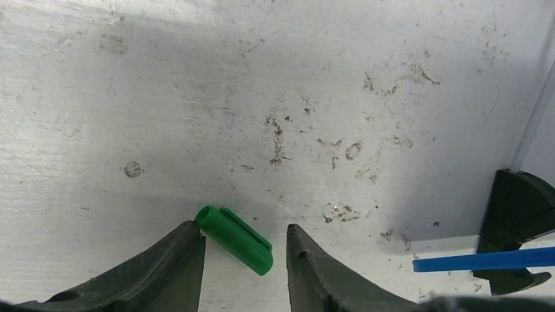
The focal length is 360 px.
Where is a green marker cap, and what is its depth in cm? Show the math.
Position in the image: (223, 226)
Edges: (201, 209), (272, 263)
Size in the image = √((272 − 201)² + (263 − 209)²) = 89 px
Physical size ≈ 4.2 cm
Depth = focal length × physical size / size in the image = 360 × 4.2 / 89 = 17.0 cm
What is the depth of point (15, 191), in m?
0.134
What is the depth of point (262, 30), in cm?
14.0
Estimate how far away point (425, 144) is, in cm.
18.3
